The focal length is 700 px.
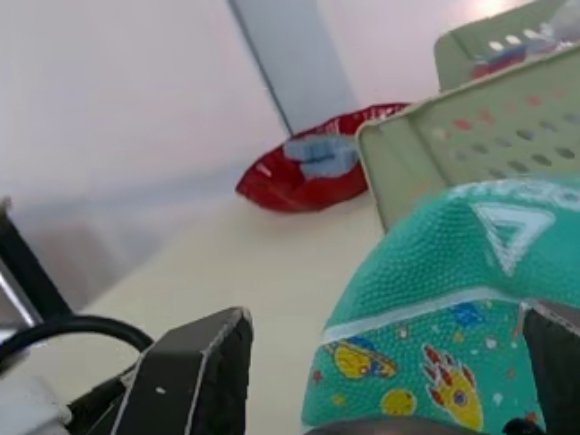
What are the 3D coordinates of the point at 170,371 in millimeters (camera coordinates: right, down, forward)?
(-12, 16, 71)

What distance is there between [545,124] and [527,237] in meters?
0.32

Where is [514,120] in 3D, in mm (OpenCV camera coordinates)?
(166, -71, 518)

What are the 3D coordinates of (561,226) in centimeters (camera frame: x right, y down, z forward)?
(8.3, 0.3, 21.1)

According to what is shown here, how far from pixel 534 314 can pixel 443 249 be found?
0.500ft

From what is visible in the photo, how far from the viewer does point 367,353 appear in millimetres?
252

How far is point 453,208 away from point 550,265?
40 mm

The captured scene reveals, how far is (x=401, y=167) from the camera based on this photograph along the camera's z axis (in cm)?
57.0

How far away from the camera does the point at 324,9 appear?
948 mm

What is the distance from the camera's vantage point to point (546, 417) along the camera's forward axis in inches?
3.39

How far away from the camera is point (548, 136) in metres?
0.51

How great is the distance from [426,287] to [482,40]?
1.783 ft

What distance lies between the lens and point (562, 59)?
0.49m

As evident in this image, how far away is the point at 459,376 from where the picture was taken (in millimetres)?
244

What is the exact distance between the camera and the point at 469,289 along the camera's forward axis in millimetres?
239

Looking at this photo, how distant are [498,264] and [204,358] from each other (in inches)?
6.73

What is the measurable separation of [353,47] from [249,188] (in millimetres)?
258

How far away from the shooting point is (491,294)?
0.23 meters
